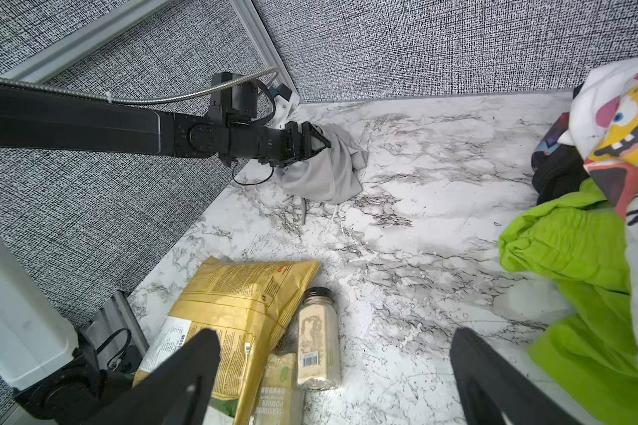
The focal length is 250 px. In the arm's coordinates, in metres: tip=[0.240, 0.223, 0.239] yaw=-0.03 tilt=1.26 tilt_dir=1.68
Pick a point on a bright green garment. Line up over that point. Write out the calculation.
Bright green garment: at (565, 241)
Where the gripper would land: (423, 411)
Offset right in the picture ≈ 0.171 m
Offset up in the picture ≈ 0.109 m
Picture right, in the arm's axes = (cos(yaw), sin(yaw)) = (cos(-0.03), sin(-0.03)) = (1.000, -0.030)
Picture up, in the arm's axes = (-sin(yaw), cos(yaw)) = (0.030, 1.000)
Move = offset right × picture right + offset up × picture up = 0.171 × (1.000, -0.030) + 0.109 × (0.030, 1.000) = (0.174, 0.104) m
Goal = tip + move = (0.240, 0.223) + (0.174, 0.104) = (0.414, 0.327) m
Length of the move = √(0.174² + 0.104²) = 0.203 m
Lined up before moving (within 0.02 m)? 0.203 ≥ 0.02, so no
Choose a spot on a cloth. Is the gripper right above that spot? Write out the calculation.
Cloth: at (320, 178)
Where the gripper would land: (423, 411)
Offset right in the picture ≈ -0.098 m
Offset up in the picture ≈ 0.315 m
Picture right, in the arm's axes = (cos(yaw), sin(yaw)) = (cos(-0.03), sin(-0.03)) = (1.000, -0.030)
Picture up, in the arm's axes = (-sin(yaw), cos(yaw)) = (0.030, 1.000)
Move = offset right × picture right + offset up × picture up = -0.098 × (1.000, -0.030) + 0.315 × (0.030, 1.000) = (-0.089, 0.318) m
Goal = tip + move = (0.240, 0.223) + (-0.089, 0.318) = (0.151, 0.541) m
Length of the move = √((-0.089)² + 0.318²) = 0.330 m
Lined up (within 0.02 m)? 0.330 ≥ 0.02, so no
